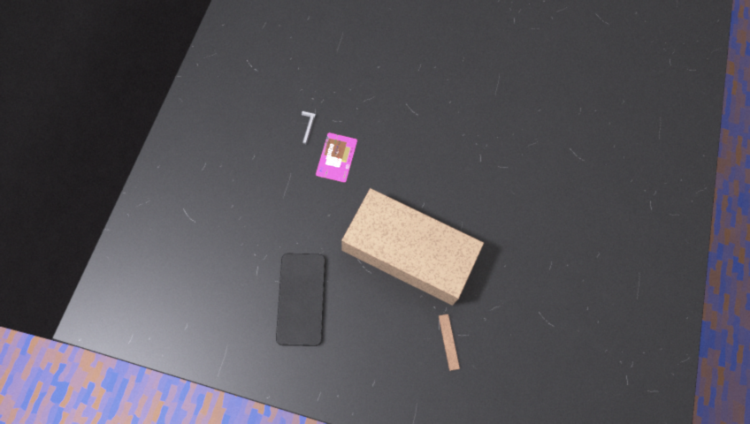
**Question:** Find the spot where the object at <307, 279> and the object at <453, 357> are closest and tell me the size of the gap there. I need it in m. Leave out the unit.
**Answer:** 0.19

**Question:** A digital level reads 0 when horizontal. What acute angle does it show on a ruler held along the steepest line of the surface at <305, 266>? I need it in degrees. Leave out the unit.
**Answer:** 0

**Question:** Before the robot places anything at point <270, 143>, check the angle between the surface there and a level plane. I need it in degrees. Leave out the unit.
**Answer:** 0

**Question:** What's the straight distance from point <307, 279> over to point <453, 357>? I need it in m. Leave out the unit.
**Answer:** 0.26

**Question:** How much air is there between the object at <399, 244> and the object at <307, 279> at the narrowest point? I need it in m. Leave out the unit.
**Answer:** 0.03

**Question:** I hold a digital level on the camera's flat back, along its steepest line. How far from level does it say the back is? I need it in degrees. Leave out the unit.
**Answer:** 20

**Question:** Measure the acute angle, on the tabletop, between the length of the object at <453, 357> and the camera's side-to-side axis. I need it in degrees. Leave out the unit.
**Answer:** 80

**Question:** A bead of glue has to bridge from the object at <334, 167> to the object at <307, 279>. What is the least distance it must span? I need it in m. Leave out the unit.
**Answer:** 0.14

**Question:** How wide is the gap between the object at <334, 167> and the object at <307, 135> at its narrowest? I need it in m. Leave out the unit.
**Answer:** 0.03

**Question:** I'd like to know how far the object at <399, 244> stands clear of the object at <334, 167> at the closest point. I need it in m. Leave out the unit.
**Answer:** 0.05

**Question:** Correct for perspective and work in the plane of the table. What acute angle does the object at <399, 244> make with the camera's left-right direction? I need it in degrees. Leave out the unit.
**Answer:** 27

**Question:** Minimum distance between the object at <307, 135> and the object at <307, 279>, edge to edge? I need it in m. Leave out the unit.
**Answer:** 0.20

